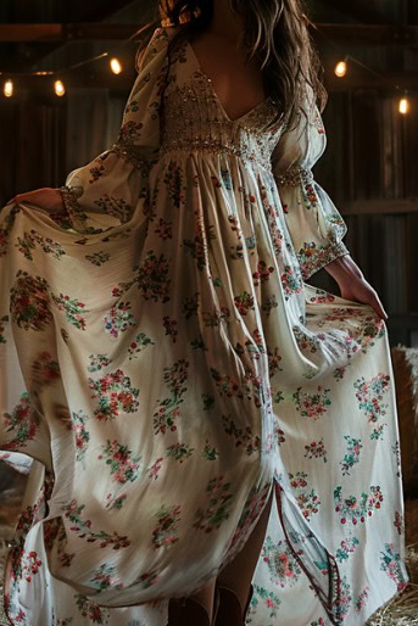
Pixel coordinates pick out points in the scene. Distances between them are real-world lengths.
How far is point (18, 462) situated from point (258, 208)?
696 mm

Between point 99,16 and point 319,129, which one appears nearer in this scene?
point 319,129

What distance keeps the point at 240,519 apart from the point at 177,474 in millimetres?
154

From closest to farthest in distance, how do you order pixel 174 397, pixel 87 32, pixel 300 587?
pixel 174 397, pixel 300 587, pixel 87 32

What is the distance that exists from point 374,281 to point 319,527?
621cm

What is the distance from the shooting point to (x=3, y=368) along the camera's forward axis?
1895mm

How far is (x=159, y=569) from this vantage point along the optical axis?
1742 millimetres

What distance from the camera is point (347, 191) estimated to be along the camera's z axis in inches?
325

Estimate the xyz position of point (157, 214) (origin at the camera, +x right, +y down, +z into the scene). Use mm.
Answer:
(-100, -192, 2031)

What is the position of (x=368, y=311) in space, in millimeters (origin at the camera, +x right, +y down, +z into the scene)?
(347, -4, 2262)

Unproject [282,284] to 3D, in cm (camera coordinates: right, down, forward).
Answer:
(14, -6, 205)

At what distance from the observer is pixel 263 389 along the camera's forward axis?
185 centimetres

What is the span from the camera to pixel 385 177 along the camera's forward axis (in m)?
8.20

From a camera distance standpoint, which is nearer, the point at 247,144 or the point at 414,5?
the point at 247,144

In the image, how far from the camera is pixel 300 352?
2.04 metres

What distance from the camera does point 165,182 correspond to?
6.72ft

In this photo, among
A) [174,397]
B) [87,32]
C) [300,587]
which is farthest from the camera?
[87,32]

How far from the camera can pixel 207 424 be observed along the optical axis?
187 centimetres

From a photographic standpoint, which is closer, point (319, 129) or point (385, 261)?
point (319, 129)

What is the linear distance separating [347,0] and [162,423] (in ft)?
23.4

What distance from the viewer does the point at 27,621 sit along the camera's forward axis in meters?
2.05

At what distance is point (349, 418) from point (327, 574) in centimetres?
31

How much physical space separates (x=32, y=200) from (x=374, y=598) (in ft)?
3.43
